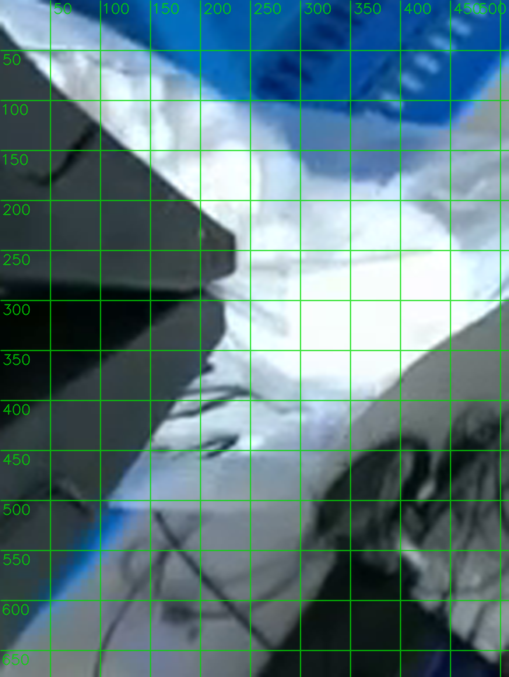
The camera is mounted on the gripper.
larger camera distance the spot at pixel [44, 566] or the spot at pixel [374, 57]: The spot at pixel [374, 57]
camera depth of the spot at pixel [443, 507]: 245 centimetres
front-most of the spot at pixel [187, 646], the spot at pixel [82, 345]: The spot at pixel [82, 345]
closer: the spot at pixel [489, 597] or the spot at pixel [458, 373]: The spot at pixel [458, 373]
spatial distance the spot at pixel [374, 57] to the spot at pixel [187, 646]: 192 centimetres
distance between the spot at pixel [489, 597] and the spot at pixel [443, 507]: 38 centimetres
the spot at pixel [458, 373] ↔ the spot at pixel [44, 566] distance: 226 centimetres
